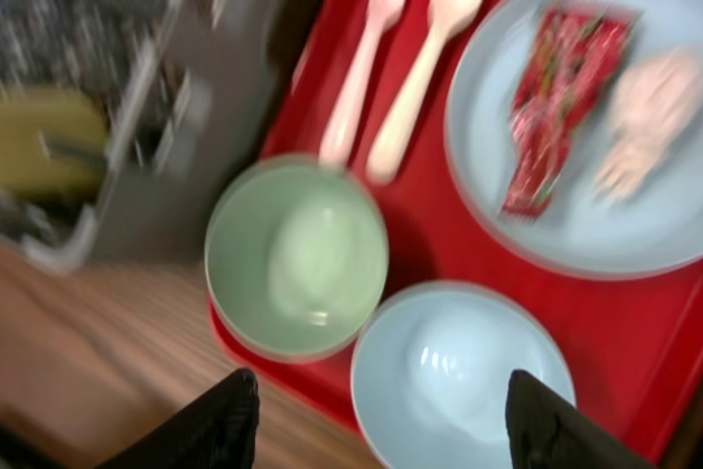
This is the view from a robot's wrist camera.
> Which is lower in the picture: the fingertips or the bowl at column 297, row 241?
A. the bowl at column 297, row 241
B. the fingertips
B.
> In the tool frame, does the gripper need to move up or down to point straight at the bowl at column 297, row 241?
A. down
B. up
A.
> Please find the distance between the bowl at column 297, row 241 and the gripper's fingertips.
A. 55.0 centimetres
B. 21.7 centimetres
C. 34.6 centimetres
B.
